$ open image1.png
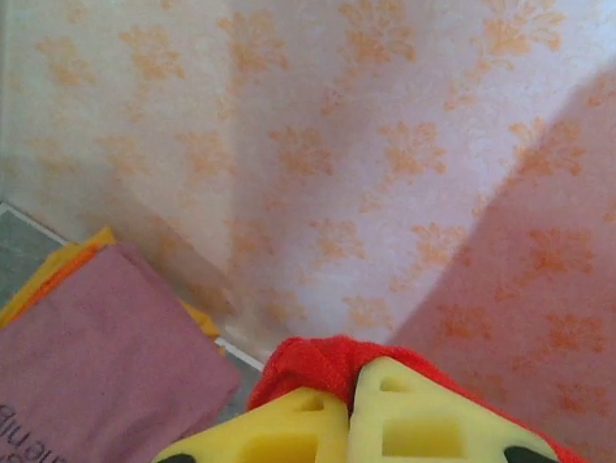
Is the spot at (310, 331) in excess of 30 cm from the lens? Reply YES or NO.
YES

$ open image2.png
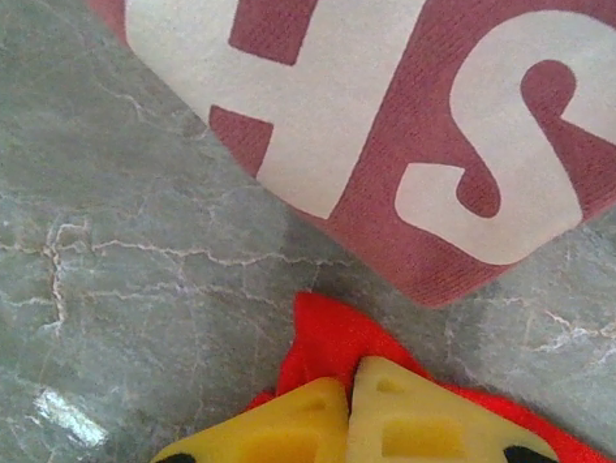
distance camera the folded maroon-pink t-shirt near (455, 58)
Roughly 5 cm

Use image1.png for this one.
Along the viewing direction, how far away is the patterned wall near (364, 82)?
Roughly 36 cm

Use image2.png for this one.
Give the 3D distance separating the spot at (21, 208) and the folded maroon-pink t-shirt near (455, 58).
Roughly 9 cm

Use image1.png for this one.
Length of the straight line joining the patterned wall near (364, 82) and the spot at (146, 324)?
Roughly 28 cm

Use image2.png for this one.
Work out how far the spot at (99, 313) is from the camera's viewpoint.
Roughly 10 cm

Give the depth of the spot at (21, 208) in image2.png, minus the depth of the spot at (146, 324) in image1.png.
-36 cm

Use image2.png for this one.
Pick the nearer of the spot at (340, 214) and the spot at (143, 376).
The spot at (340, 214)

